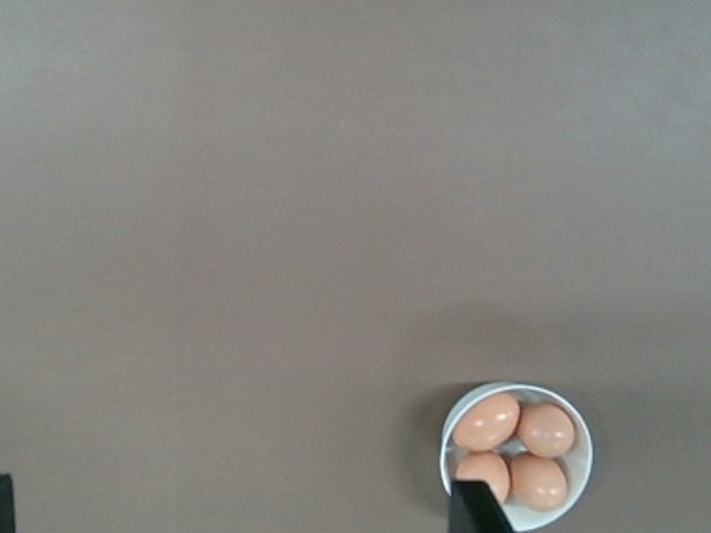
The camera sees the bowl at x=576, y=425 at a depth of 0.614 m.
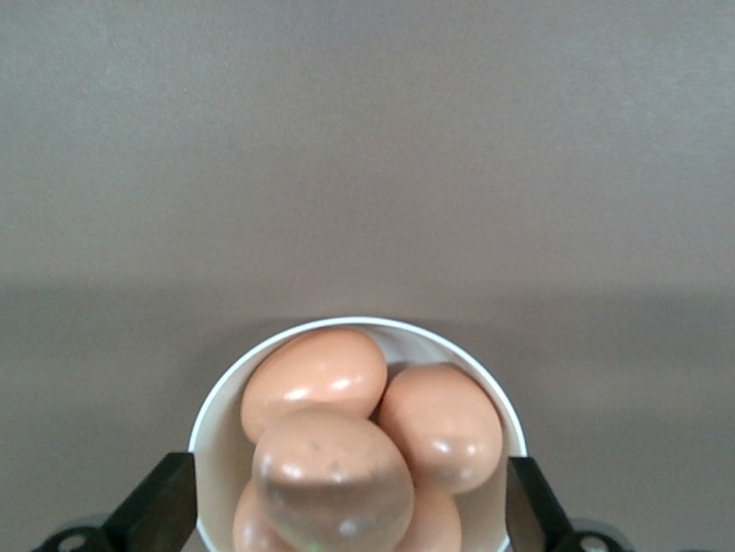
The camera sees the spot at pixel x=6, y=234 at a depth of 0.222 m.
